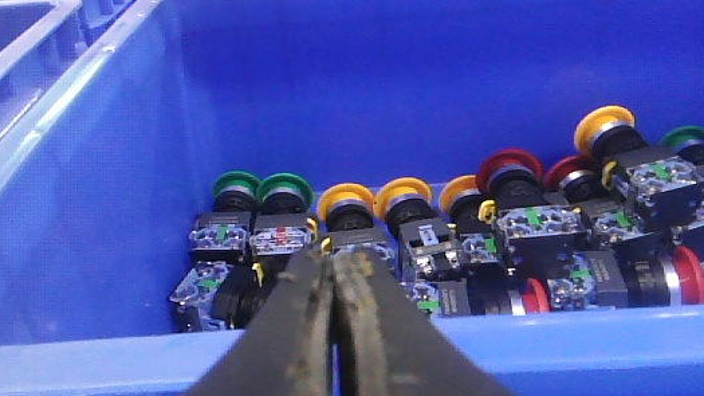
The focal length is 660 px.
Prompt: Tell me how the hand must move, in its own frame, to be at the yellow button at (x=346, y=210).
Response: Right 1.4 centimetres, then down 10.6 centimetres, then forward 26.6 centimetres.

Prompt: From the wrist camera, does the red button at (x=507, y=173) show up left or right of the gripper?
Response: Right.

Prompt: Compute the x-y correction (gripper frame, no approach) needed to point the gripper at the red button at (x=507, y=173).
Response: Right 10.7 centimetres, then down 7.9 centimetres.

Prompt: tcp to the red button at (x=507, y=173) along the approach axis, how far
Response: 25.6 centimetres.

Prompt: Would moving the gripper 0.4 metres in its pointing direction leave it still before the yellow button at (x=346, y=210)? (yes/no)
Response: No.

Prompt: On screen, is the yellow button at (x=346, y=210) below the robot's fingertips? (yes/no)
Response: No.

